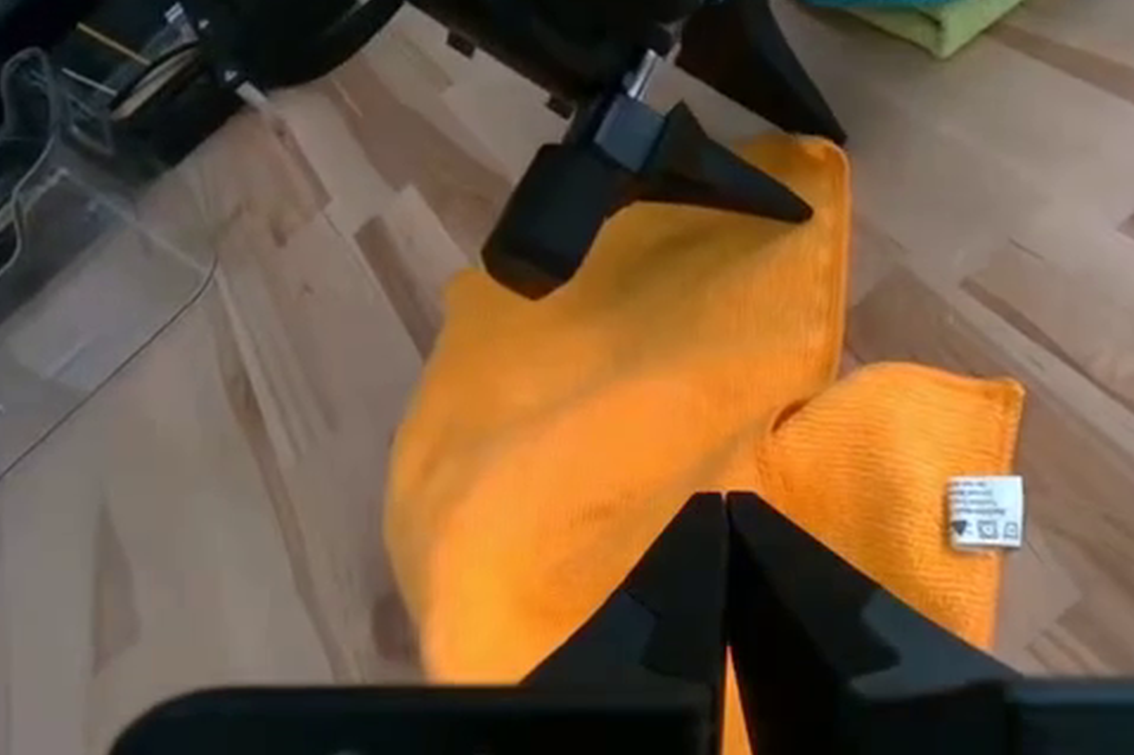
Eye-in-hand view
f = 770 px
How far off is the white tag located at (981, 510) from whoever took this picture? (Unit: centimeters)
22.4 centimeters

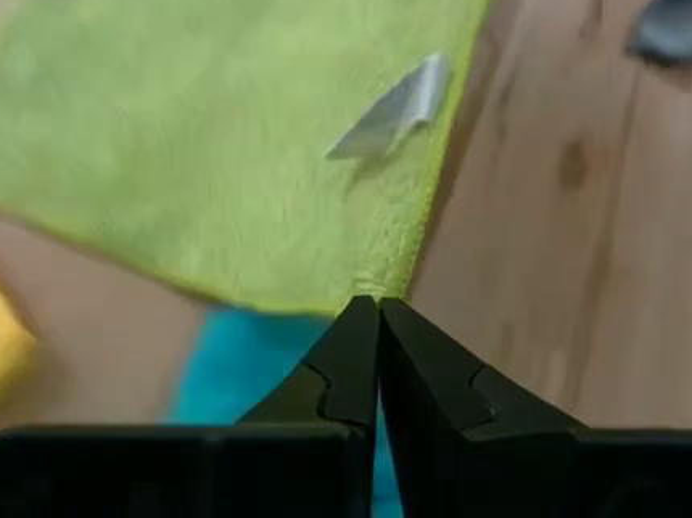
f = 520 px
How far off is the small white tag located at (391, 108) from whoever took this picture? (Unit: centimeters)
27.1 centimeters

